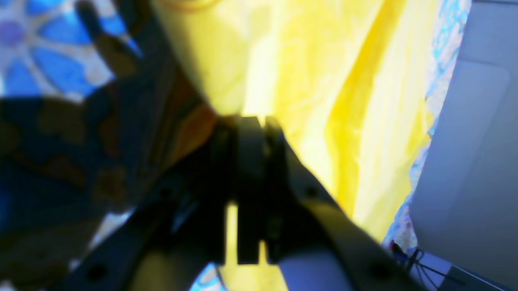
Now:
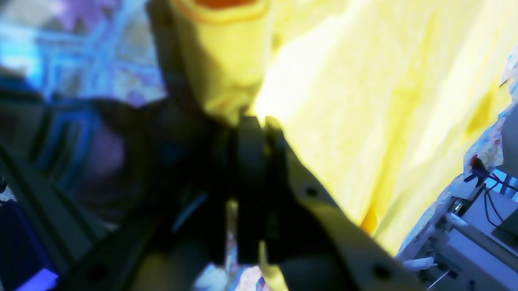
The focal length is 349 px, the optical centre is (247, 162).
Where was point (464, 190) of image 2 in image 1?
hidden
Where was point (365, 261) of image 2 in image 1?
on the gripper
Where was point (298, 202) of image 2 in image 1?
on the gripper
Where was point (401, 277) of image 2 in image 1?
on the gripper
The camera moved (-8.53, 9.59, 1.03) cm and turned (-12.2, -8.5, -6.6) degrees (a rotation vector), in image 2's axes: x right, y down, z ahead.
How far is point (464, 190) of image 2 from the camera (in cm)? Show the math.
In image 1: hidden, so can't triangulate
Estimated depth ≈ 114.3 cm
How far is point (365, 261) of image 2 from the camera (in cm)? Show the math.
In image 1: it moves with the camera, so can't triangulate
Estimated depth ≈ 6.5 cm
